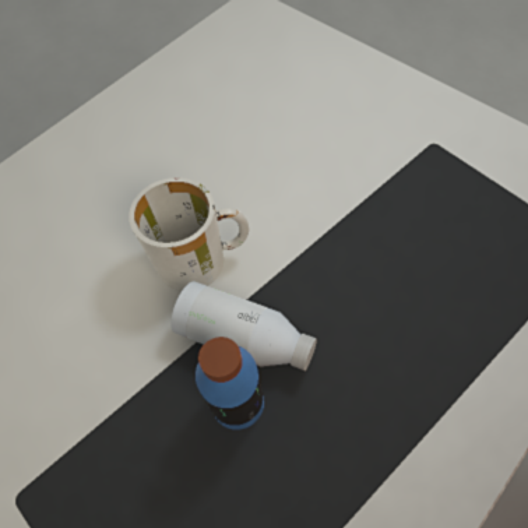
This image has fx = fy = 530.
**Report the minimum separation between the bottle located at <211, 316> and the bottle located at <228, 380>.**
0.8 centimetres

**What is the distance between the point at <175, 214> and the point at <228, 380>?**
21.5 centimetres

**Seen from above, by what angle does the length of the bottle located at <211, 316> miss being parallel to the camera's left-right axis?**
24 degrees

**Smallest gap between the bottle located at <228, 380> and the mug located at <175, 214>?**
9.7 centimetres

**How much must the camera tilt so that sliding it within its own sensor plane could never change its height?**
31 degrees

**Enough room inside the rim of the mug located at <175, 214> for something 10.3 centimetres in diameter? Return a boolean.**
false

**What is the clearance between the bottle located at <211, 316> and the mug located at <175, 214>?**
0.8 centimetres

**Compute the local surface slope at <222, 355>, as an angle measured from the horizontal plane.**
0 degrees

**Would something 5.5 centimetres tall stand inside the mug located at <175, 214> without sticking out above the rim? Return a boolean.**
true

